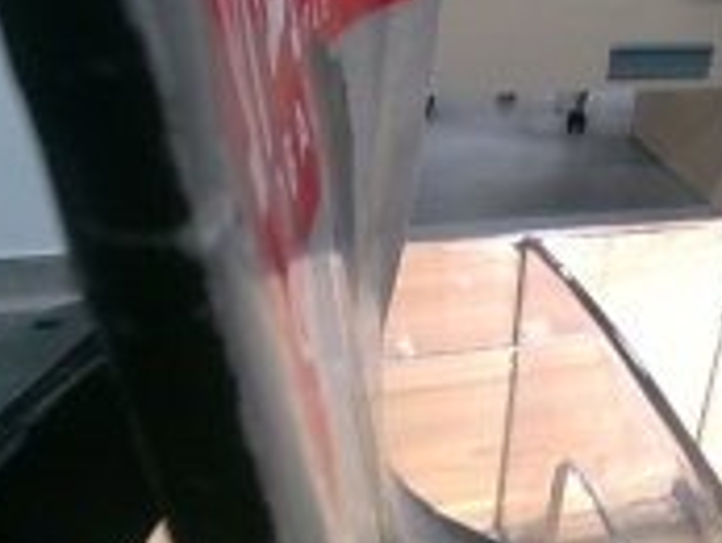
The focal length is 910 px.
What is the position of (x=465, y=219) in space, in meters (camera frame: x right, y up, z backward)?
(0.221, 0.108, -1.870)

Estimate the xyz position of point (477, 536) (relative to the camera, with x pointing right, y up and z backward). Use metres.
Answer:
(0.041, -0.092, -0.311)

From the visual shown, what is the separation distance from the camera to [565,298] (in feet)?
0.781

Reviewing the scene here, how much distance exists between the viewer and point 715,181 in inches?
75.34

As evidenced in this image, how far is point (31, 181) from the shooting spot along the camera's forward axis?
1.570m

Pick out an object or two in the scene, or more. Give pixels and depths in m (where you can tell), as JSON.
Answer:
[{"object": "rack", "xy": [694, 457], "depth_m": 0.182}, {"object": "magazines", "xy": [302, 185]}]

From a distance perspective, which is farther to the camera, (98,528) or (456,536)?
(456,536)

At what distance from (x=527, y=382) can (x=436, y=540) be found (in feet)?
0.216

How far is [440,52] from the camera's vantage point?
157.5cm

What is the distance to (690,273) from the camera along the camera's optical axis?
28.8cm

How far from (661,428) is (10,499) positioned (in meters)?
0.155

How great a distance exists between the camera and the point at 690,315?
11.77 inches

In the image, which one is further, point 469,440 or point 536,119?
point 536,119

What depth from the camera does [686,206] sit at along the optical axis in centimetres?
193.5

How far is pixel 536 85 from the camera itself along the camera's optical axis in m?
1.631

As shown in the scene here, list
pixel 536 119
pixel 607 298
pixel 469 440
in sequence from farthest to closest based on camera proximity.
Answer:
pixel 536 119
pixel 469 440
pixel 607 298

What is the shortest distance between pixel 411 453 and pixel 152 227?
0.347m
